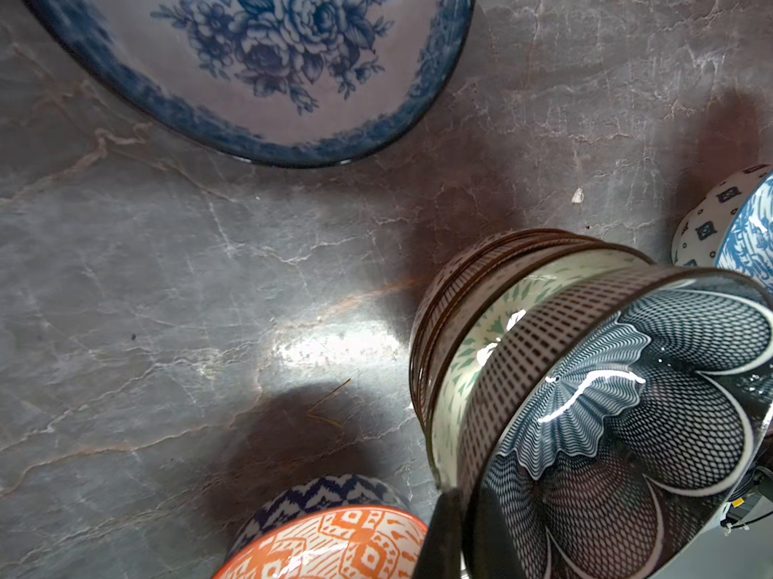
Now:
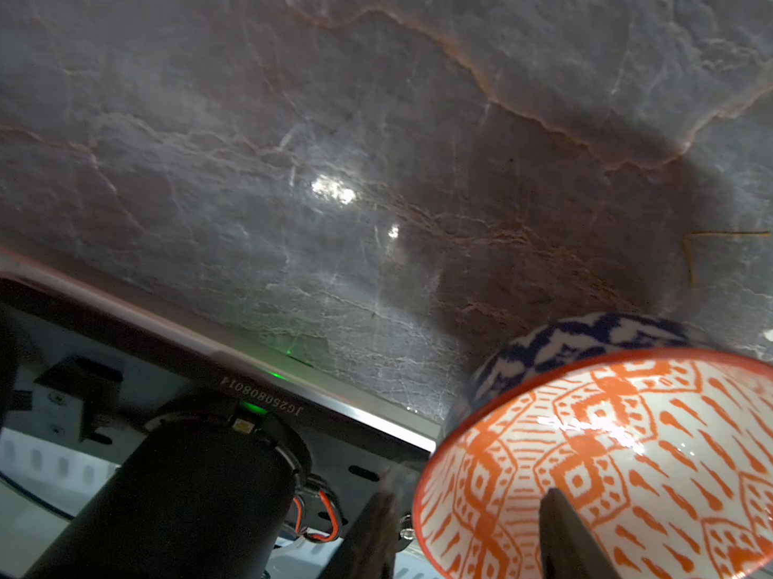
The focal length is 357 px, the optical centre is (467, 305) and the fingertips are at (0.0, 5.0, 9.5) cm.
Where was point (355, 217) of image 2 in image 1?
[107, 543]
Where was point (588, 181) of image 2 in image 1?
[225, 435]
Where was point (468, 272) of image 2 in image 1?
[205, 512]
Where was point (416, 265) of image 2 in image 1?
[170, 532]
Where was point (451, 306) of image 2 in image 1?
[213, 532]
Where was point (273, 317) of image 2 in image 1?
out of view
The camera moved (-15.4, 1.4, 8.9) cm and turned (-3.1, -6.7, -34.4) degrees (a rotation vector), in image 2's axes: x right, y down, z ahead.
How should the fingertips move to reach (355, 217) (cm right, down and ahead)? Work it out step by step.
In image 1: (107, 543)
Lens distortion: small
With the camera's turn undone = (107, 543) rotated by (3.1, 6.7, 34.4) degrees = (132, 293)
Disparity in x = 132 − 355 = -223 px
Pixels from centre = 132 − 467 = -335 px
Depth = (focal length × move right − pixels from centre × move ahead) ÷ disparity = (357 × (-15.4) − (-335) × 8.9) ÷ (-223) = (-5497.8 − (-2981.5)) ÷ (-223) = -2516.3 ÷ (-223) = 11.3 cm
Right of the camera ≈ -3.5 cm
Down from the camera ≈ -2.6 cm
From the fingertips = (right, down, depth) − fingertips = (-3.5, -2.6, 11.3) − (0.0, 5.0, 9.5) = (-3.5, -7.6, 1.8) cm
Between the fingers? no
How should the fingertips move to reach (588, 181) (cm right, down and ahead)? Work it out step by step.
In image 1: (225, 435)
Lens distortion: small
With the camera's turn undone = (225, 435) rotated by (3.1, 6.7, 34.4) degrees = (259, 272)
Disparity in x = 259 − 588 = -329 px
Pixels from centre = 259 − 467 = -208 px
Depth = (focal length × move right − pixels from centre × move ahead) ÷ disparity = (357 × (-15.4) − (-208) × 8.9) ÷ (-329) = (-5497.8 − (-1851.2)) ÷ (-329) = -3646.6 ÷ (-329) = 11.1 cm
Right of the camera ≈ 3.8 cm
Down from the camera ≈ -3.6 cm
From the fingertips = (right, down, depth) − fingertips = (3.8, -3.6, 11.1) − (0.0, 5.0, 9.5) = (3.8, -8.6, 1.6) cm
Between the fingers? no
